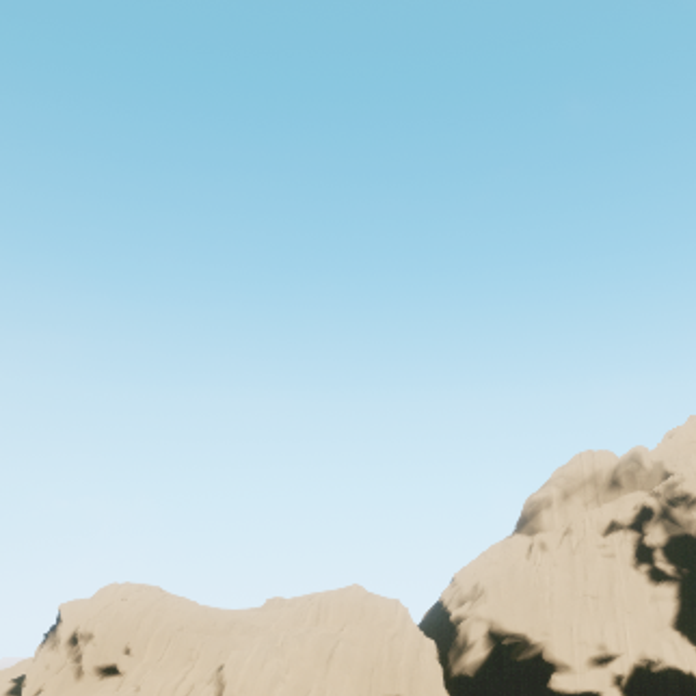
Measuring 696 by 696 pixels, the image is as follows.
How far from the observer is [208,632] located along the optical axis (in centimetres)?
5446

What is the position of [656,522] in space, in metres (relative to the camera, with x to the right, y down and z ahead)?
(27.10, 15.46, 58.52)

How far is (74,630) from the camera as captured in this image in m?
55.3

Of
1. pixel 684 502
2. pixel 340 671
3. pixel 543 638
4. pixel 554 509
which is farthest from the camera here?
pixel 554 509

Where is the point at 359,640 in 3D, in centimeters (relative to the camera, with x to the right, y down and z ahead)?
(142, 2259, 5516)

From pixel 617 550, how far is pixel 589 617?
695cm

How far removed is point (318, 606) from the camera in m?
59.0

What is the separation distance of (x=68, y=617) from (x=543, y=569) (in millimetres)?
37871

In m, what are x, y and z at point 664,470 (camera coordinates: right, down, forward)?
(30.18, 11.89, 63.00)

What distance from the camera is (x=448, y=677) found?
186 feet

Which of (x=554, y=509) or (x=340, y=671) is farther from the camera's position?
(x=554, y=509)

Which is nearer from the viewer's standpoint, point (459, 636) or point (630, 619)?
point (630, 619)

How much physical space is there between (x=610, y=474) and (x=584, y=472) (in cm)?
249

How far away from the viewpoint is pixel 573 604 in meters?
55.9

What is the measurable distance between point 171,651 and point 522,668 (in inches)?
1026

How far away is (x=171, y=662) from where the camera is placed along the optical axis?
51.1 metres

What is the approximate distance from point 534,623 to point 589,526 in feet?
38.6

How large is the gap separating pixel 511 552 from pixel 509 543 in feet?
5.97

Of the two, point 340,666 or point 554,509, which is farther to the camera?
point 554,509

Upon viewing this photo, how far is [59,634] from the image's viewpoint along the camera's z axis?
55572mm

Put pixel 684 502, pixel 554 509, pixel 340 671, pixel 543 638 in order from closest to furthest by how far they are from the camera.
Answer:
pixel 340 671 → pixel 543 638 → pixel 684 502 → pixel 554 509

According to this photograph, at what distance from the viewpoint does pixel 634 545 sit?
58860 mm

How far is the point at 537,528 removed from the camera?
6633 centimetres
